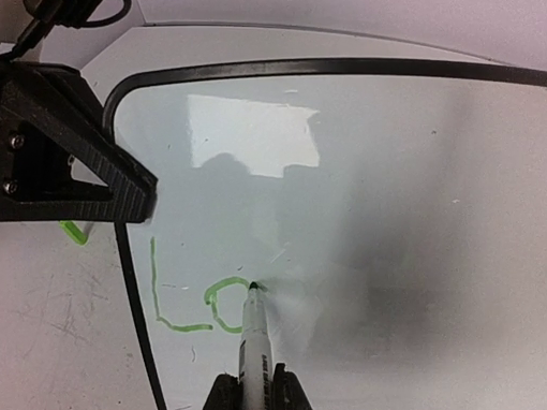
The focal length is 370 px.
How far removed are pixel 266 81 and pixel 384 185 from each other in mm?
52

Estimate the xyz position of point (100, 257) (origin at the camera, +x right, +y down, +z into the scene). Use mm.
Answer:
(-167, 51, 329)

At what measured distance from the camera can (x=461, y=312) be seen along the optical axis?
131 millimetres

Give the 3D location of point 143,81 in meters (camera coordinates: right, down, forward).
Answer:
(-0.048, -0.046, 0.125)

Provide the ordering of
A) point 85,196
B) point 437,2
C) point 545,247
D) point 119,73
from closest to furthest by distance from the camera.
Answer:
1. point 545,247
2. point 85,196
3. point 437,2
4. point 119,73

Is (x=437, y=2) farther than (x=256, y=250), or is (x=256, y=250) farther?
(x=437, y=2)

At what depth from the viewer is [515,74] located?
0.099m

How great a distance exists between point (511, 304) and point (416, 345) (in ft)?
0.141

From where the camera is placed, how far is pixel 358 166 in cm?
12.1

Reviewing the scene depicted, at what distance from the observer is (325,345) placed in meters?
0.147

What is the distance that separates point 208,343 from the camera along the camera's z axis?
6.26 inches

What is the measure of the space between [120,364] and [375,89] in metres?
0.270

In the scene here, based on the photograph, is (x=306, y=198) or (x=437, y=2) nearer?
(x=306, y=198)

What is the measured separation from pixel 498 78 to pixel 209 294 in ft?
0.446

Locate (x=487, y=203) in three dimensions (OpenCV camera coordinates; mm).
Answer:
(76, -1, 116)

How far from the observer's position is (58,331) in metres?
0.284

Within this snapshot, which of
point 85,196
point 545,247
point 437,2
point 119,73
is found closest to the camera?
point 545,247

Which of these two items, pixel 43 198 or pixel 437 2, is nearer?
pixel 43 198

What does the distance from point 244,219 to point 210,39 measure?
1.740 feet

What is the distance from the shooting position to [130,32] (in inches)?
26.43

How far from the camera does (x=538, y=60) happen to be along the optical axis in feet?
1.387

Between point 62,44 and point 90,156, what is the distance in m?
0.618

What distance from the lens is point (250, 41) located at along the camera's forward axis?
1.787 feet
